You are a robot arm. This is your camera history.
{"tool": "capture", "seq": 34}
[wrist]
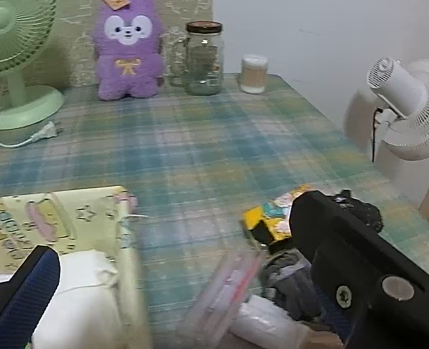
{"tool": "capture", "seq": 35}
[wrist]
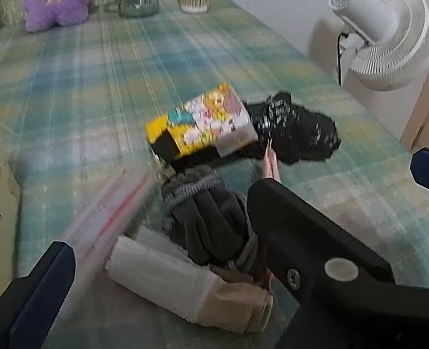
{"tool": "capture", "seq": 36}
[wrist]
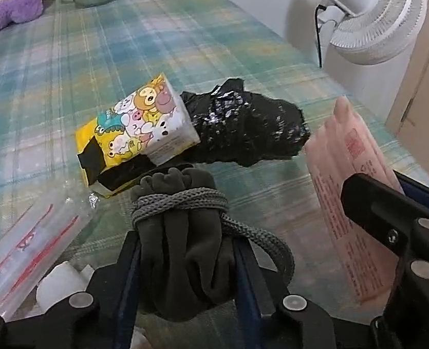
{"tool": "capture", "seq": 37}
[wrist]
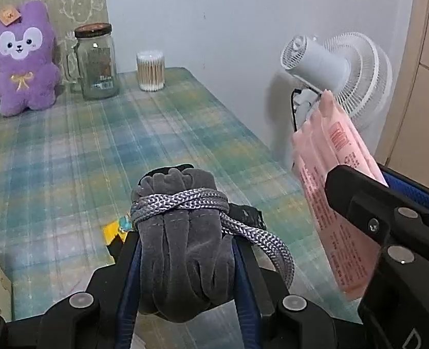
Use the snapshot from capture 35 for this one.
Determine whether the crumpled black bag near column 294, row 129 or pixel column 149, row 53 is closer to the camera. the crumpled black bag near column 294, row 129
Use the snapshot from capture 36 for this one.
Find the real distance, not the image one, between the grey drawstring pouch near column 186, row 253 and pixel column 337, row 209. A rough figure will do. ~8 cm
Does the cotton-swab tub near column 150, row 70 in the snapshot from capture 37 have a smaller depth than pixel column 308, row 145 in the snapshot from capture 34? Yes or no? no
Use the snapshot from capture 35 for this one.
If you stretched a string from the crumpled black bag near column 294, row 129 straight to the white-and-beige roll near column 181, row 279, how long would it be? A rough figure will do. ~15 cm
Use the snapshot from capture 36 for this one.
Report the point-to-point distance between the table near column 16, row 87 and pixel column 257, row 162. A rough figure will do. ~26 cm
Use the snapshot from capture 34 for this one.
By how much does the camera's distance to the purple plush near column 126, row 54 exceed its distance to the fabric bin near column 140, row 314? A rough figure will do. ~40 cm
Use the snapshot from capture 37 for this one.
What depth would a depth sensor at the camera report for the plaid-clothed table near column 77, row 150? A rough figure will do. ~44 cm
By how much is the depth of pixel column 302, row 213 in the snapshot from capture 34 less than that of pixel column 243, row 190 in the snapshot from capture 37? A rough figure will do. 30 cm
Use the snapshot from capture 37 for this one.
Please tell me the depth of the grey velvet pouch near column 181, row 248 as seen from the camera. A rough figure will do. ~11 cm
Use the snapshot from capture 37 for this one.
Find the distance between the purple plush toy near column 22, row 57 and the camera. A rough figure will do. ~48 cm
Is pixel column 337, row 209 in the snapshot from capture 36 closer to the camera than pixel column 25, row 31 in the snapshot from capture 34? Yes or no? yes
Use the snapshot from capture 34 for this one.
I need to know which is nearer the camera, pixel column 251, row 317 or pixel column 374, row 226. pixel column 251, row 317
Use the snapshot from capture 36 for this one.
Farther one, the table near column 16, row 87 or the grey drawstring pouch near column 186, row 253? the table
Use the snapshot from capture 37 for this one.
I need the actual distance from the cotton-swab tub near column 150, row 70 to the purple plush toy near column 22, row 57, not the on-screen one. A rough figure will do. ~25 cm
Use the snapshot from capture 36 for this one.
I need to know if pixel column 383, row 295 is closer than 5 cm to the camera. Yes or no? no
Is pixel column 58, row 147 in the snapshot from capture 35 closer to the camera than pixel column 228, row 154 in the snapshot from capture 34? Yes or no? yes
